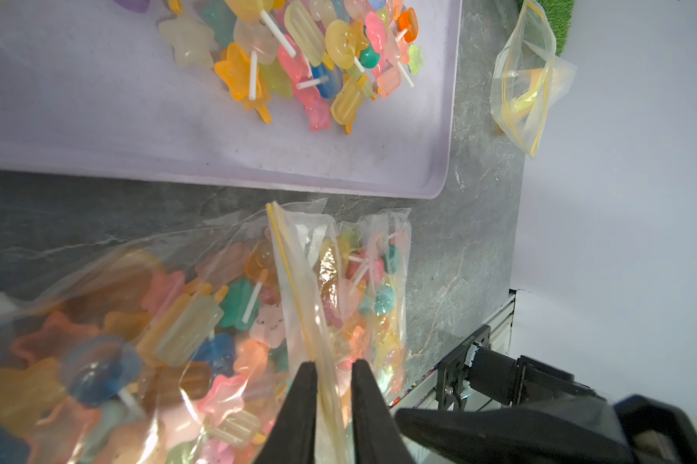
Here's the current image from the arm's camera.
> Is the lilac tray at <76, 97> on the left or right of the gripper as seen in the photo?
Left!
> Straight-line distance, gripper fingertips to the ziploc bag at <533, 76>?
431 millimetres.
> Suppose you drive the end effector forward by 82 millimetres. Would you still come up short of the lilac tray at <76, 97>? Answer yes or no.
no
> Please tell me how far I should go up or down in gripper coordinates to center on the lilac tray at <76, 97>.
85 millimetres up.
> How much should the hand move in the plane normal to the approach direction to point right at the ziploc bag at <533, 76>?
267 millimetres right and 101 millimetres up.
